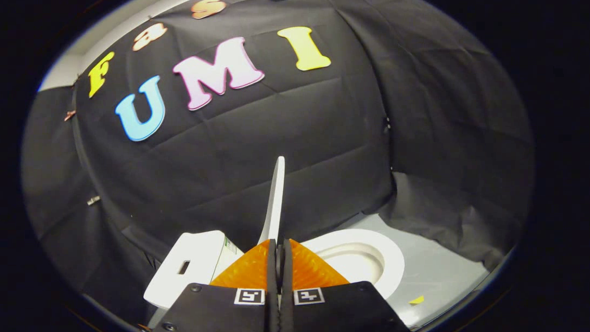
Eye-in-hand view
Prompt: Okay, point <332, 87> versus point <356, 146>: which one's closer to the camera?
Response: Point <332, 87>.

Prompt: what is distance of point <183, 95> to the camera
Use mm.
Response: 585 mm.

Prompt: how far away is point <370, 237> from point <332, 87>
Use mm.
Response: 653 mm.

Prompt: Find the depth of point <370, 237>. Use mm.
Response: 420 mm.

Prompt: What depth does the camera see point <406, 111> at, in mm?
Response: 670 mm.

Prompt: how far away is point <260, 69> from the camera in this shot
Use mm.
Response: 608 mm.

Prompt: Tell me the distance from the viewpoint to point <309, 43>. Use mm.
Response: 596 mm.

